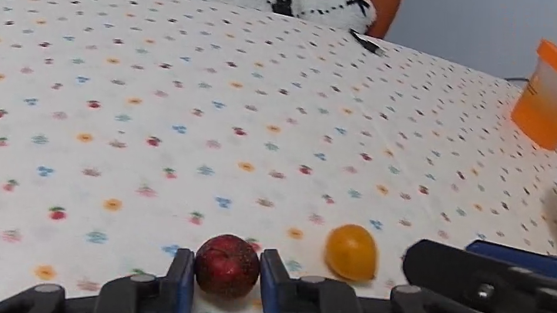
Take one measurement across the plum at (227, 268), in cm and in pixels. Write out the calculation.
True size ≈ 2.5 cm
Edges: (227, 234), (227, 300)
Size in the image = 300 - 234 = 66 px
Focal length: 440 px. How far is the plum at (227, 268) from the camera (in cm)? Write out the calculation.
Depth = focal length × true size / size in the image = 440 × 2.5 / 66 = 16.7 cm
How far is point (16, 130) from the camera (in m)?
0.214
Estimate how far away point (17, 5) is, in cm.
32.5
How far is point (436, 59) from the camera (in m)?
0.526
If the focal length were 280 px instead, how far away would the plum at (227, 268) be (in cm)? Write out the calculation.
Depth = focal length × true size / size in the image = 280 × 2.5 / 66 = 10.6 cm
